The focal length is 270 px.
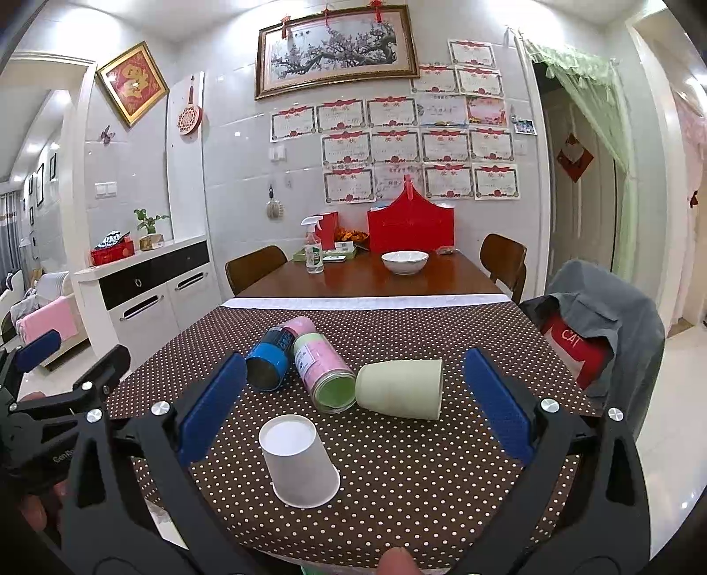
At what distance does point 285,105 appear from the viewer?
1.362 metres

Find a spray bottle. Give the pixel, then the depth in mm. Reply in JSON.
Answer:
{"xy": [313, 247], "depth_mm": 1033}

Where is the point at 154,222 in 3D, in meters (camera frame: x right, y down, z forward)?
(-1.254, -0.318, 1.349)

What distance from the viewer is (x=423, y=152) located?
1.342 m

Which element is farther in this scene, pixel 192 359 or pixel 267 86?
pixel 267 86

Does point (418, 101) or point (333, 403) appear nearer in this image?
point (333, 403)

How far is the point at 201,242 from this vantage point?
158.1 cm

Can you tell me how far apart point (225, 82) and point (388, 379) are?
1.969 metres

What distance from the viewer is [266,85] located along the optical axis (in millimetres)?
1321

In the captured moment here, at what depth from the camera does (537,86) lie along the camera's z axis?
108.1cm

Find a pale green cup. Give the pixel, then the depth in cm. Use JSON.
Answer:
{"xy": [401, 389], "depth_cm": 29.8}

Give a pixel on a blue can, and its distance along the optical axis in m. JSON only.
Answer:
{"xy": [269, 360], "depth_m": 0.375}

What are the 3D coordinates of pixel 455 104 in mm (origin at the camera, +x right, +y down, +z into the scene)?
(559, -938, 1230)

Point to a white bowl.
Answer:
[404, 261]

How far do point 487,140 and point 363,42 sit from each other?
92.9 centimetres

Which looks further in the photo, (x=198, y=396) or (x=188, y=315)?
(x=188, y=315)

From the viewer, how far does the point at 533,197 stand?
1.305 metres

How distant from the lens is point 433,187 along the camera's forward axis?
1388 millimetres

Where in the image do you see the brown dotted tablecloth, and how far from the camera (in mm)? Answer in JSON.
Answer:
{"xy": [441, 464], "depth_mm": 238}

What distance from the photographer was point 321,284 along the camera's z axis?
912 millimetres

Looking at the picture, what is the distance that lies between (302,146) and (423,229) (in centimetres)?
82.3

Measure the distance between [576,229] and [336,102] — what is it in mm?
2164

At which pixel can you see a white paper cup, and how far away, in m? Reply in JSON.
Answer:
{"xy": [300, 460], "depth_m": 0.187}
